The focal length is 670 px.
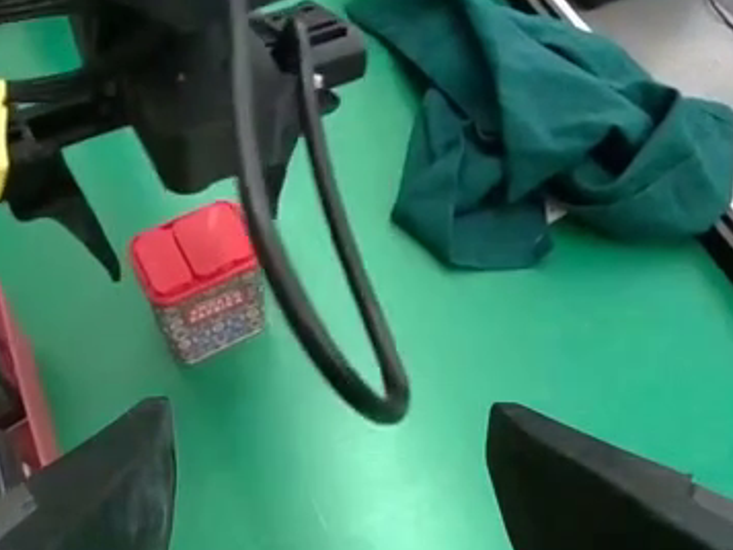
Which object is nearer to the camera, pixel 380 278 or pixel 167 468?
pixel 167 468

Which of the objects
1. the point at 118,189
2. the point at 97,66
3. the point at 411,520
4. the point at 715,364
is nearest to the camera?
the point at 97,66

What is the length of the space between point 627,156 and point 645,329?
108 mm

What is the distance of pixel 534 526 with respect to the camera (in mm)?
94

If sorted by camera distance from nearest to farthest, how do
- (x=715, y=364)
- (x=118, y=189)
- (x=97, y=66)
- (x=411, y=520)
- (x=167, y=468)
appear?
(x=167, y=468), (x=97, y=66), (x=411, y=520), (x=715, y=364), (x=118, y=189)

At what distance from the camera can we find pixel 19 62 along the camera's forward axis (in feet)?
1.745

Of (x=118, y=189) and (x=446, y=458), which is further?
(x=118, y=189)

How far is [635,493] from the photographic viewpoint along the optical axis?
7.5cm

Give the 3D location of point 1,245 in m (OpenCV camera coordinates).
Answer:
(-0.255, -0.022, 0.436)

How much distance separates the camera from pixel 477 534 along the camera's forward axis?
14.33 inches

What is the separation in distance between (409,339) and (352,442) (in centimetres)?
7.7

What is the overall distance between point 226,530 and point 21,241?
249mm

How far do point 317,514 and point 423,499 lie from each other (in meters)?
0.060

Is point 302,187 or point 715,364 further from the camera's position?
point 302,187

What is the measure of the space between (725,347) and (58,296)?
16.70 inches

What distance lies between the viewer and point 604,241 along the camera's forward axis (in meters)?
0.475

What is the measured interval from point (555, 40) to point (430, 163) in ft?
0.407

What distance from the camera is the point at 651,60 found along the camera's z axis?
1.947 meters

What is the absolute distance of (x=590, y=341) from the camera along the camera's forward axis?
434 millimetres

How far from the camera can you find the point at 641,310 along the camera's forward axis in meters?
0.448

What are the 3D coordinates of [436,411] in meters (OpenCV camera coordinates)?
(0.040, 0.081, 0.400)

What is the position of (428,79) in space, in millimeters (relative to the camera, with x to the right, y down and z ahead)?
(46, -154, 545)

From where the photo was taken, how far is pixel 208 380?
15.64 inches
